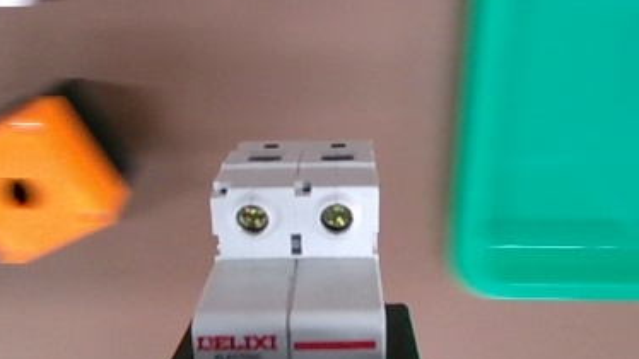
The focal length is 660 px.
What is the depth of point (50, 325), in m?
0.498
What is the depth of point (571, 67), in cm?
42.1
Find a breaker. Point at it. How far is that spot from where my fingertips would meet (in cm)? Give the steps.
Where the fingertips would meet: pixel (300, 339), depth: about 16.4 cm
Breaker: pixel (289, 325), depth: about 12.4 cm
Forward = object depth - fingertip depth = 12.4 - 16.4 = -4.0 cm
Right of the fingertips: about 0.1 cm
Down from the fingertips: about -1.7 cm
Distance = sqrt(forward^2 + right^2 + down^2) = sqrt((-4.0)^2 + 0.1^2 + (-1.7)^2) = 4.3 cm
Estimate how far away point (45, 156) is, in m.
0.374
